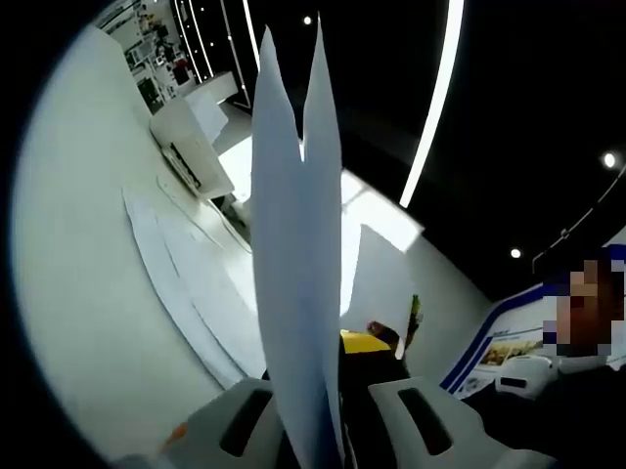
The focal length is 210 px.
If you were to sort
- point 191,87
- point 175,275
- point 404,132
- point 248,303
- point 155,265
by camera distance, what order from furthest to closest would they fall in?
1. point 191,87
2. point 404,132
3. point 248,303
4. point 175,275
5. point 155,265

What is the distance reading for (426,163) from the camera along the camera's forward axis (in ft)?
7.885

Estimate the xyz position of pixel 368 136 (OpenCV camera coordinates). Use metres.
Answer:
(0.604, -1.521, 2.863)

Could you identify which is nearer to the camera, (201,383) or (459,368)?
(201,383)

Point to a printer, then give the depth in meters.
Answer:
[186, 148], 0.522 meters

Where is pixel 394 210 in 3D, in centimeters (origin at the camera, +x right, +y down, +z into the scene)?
(99.0, -37.6, 298.0)

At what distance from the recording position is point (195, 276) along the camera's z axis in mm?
237

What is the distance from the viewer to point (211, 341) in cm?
16.2

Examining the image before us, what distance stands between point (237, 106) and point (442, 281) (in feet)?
22.115

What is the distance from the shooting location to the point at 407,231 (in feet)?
9.130

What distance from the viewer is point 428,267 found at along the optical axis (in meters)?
2.430

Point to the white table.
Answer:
(89, 293)

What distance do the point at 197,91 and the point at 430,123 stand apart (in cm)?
507.6

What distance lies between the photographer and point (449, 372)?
5.150 ft

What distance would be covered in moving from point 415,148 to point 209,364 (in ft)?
9.512

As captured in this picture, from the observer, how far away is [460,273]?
233.6 centimetres

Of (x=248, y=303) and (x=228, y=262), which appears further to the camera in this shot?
(x=228, y=262)

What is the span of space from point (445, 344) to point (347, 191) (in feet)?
8.537

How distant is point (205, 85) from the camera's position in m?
3.330
